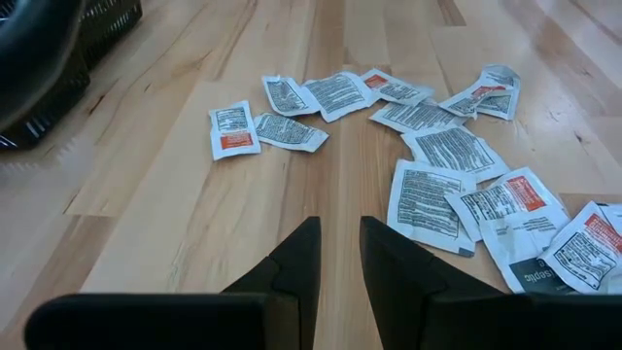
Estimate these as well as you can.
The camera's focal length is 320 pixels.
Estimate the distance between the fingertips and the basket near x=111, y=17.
35.8 cm

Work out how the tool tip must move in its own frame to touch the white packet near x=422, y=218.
Right: 5.1 cm, then down: 2.7 cm, then forward: 6.3 cm

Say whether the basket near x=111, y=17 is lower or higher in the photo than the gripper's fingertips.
Higher

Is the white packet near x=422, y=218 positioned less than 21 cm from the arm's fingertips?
Yes

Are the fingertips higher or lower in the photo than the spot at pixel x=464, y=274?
Higher

